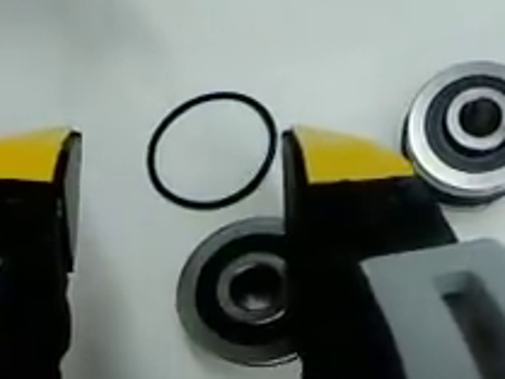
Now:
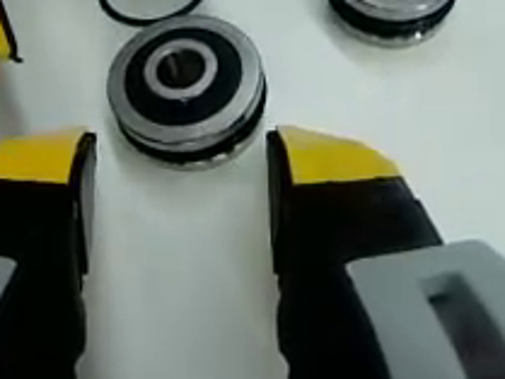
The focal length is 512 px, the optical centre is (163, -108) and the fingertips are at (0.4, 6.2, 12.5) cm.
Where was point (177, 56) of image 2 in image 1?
[249, 272]
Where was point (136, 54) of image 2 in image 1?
[207, 261]
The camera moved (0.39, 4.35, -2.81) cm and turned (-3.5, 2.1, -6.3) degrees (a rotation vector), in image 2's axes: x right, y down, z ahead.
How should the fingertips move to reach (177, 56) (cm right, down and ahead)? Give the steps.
Same point in image 1: (249, 272)
Lens distortion: too large to triangulate
Depth ≈ 13.2 cm
Right of the camera ≈ 0.4 cm
Down from the camera ≈ 4.4 cm
Offset = (right, down, depth) − fingertips = (0.4, 4.4, 13.2) − (0.4, 6.2, 12.5) = (0.0, -1.8, 0.7) cm
Between the fingers? maybe
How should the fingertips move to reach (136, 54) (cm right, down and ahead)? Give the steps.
Same point in image 1: (207, 261)
Lens distortion: too large to triangulate
Depth ≈ 13.6 cm
Right of the camera ≈ -0.8 cm
Down from the camera ≈ 4.5 cm
Offset = (right, down, depth) − fingertips = (-0.8, 4.5, 13.6) − (0.4, 6.2, 12.5) = (-1.2, -1.7, 1.1) cm
Between the fingers? maybe
